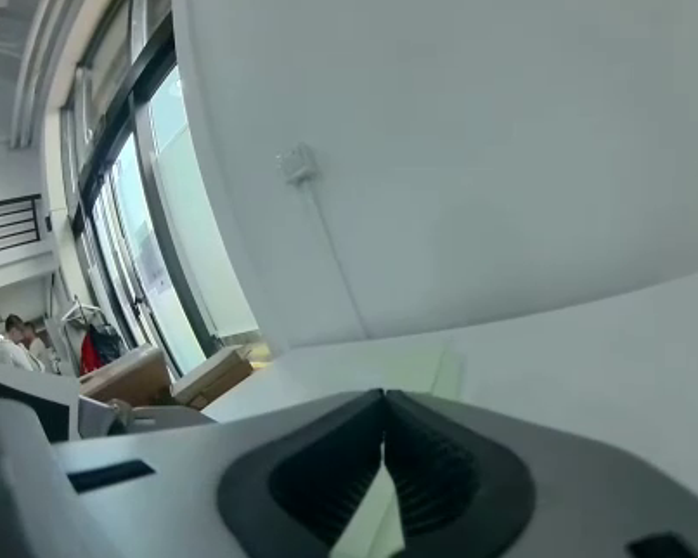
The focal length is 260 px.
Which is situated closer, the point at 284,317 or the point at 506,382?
the point at 506,382

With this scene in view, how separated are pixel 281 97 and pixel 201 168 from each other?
382mm

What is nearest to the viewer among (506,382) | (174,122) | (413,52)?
(506,382)

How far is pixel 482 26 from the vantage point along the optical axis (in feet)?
1.209

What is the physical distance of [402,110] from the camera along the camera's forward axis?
0.504m

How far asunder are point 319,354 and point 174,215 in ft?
4.923

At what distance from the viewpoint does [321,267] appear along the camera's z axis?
71.7 cm

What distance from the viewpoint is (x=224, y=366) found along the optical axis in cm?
83.7

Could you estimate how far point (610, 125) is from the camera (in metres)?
0.317

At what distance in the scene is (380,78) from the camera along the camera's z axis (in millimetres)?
502

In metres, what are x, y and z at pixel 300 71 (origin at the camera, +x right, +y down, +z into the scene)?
(-0.147, -0.550, 0.579)

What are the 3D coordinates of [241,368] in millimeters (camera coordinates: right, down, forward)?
(-376, 310, 870)

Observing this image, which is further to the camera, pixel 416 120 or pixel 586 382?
pixel 416 120

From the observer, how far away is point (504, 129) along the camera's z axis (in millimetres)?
423

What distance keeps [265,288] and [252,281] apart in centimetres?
5.1

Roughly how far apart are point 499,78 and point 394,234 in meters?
0.424

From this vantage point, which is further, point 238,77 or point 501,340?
point 238,77

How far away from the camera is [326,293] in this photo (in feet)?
2.408

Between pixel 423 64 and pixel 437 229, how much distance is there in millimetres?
380

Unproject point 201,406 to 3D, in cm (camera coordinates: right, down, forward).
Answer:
(-47.1, 40.2, 74.4)

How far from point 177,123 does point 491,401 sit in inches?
79.26

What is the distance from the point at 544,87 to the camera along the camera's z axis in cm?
35.8

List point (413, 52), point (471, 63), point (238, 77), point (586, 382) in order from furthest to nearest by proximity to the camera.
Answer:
point (238, 77) > point (413, 52) > point (471, 63) > point (586, 382)
